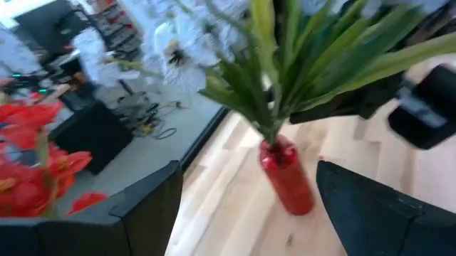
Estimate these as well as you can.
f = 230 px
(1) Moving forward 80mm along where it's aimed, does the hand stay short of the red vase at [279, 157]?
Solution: yes
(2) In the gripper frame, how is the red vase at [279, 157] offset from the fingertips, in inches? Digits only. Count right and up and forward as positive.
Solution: (1.9, -2.8, 6.1)
